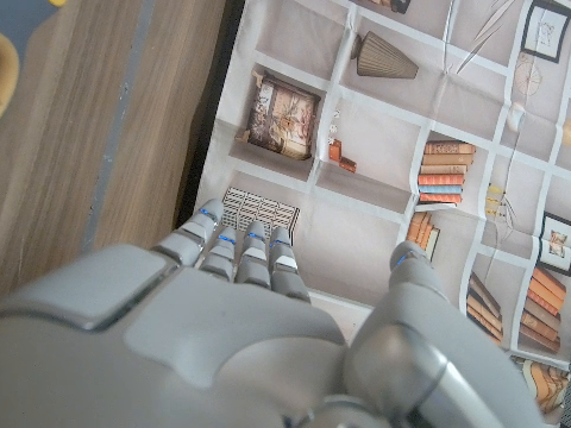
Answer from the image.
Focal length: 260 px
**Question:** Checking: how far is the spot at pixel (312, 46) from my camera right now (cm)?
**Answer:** About 49 cm.

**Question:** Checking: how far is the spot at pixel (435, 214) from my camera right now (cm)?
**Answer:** About 51 cm.

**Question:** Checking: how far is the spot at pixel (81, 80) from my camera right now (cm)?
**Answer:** About 20 cm.

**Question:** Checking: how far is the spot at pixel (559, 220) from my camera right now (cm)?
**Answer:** About 54 cm.

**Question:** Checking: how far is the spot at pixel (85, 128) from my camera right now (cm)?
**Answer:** About 22 cm.

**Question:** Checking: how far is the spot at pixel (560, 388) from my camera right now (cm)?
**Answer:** About 53 cm.

